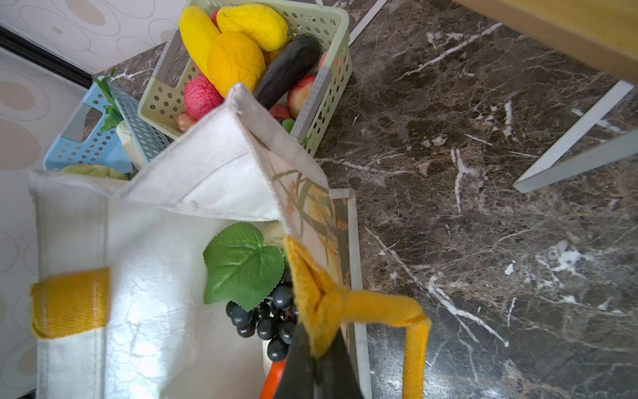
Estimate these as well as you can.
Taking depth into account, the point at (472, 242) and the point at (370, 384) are one hundred eighty-eight millimetres apart.
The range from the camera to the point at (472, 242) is two hundred forty-one millimetres.
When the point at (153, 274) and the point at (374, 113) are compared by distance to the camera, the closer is the point at (153, 274).
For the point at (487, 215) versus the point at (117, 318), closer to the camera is the point at (117, 318).
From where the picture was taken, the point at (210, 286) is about two hundred six millimetres away.
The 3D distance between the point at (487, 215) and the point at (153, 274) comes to three hundred eighteen millimetres.
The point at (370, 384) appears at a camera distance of two hundred fifty-three millimetres.
